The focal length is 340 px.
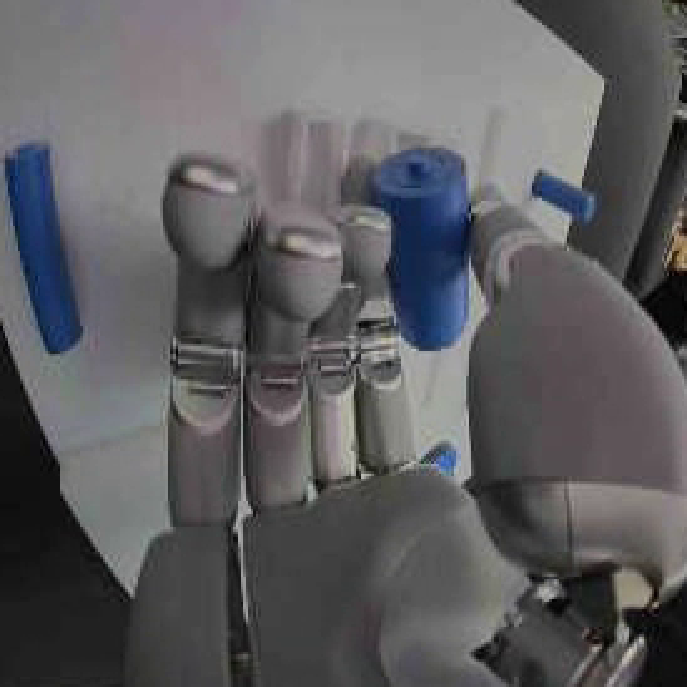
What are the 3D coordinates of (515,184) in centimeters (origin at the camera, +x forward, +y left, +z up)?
(18.4, -10.7, 8.0)

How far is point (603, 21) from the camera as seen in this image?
16.3 centimetres

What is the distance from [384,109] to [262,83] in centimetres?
5.2

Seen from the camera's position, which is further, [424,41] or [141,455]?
[141,455]

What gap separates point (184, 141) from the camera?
0.099 metres

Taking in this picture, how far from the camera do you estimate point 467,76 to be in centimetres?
13.3

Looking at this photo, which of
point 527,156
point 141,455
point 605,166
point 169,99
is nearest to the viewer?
point 169,99

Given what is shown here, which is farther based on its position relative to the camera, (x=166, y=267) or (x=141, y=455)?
(x=141, y=455)

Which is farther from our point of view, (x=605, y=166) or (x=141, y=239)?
(x=605, y=166)

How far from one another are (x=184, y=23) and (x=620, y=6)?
0.340 m

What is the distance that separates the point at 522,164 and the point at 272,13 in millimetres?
166

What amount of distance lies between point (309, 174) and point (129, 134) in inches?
2.62

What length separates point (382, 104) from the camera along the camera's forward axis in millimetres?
123

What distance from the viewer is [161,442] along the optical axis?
14.7 cm

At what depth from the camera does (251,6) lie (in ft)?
0.282

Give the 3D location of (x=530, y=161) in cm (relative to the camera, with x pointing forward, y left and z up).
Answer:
(18.2, -12.0, 9.3)

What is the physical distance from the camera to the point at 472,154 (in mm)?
157

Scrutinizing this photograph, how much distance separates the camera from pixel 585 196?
6.24 inches

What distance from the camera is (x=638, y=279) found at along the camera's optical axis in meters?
0.992

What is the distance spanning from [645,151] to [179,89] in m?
0.567

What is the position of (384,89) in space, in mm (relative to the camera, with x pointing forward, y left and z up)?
(120, -14, 82)

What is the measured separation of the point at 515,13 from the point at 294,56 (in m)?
0.124

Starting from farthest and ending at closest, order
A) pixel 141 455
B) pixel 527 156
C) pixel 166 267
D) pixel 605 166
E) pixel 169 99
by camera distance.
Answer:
pixel 605 166 > pixel 527 156 > pixel 141 455 > pixel 166 267 > pixel 169 99
